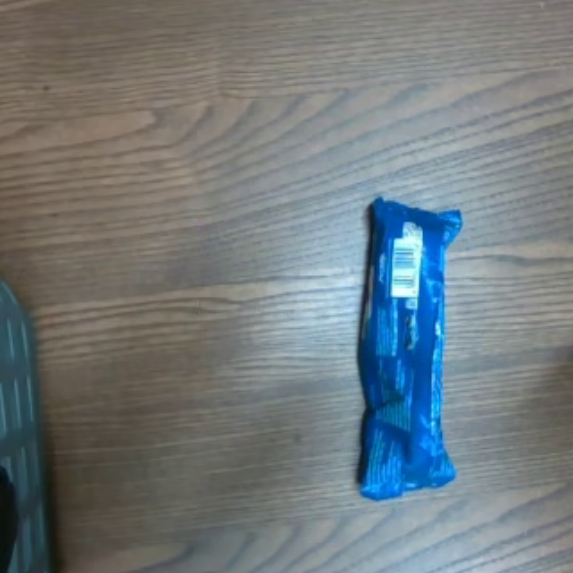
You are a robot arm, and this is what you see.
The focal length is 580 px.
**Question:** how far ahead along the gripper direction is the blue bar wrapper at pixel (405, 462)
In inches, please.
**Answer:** 8.4 in.

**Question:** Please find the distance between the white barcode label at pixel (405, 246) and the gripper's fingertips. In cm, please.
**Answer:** 28.8 cm.

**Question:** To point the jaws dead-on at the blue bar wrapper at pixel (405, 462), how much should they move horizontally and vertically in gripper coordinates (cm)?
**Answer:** Right by 5.8 cm, down by 18.5 cm.

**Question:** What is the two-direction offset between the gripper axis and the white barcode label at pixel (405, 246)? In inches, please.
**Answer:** Right by 2.3 in, down by 2.5 in.

